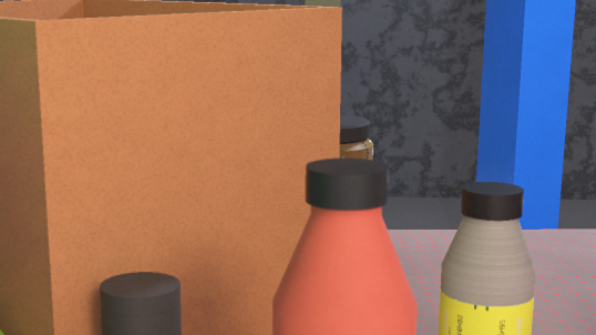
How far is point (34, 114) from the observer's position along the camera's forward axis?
0.444m

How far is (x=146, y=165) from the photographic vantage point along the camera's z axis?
1.592 ft

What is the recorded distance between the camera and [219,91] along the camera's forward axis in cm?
51.1

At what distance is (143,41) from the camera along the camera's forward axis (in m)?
0.472

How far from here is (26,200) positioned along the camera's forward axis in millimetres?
465

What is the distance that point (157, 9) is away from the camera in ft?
2.267

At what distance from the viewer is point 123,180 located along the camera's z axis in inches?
18.77

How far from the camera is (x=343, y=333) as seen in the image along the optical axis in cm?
32.8

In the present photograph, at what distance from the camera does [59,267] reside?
18.06 inches
